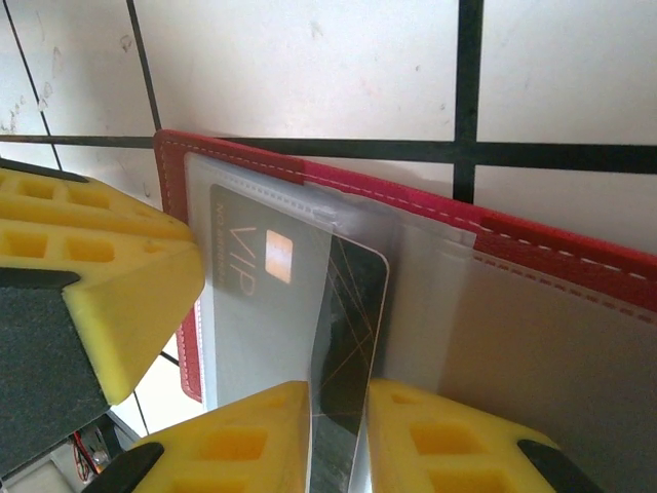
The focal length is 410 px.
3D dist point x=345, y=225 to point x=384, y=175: 1.3 cm.
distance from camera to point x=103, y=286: 8.1 cm.
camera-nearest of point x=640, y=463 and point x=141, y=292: Point x=640, y=463.
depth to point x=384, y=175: 8.2 cm.
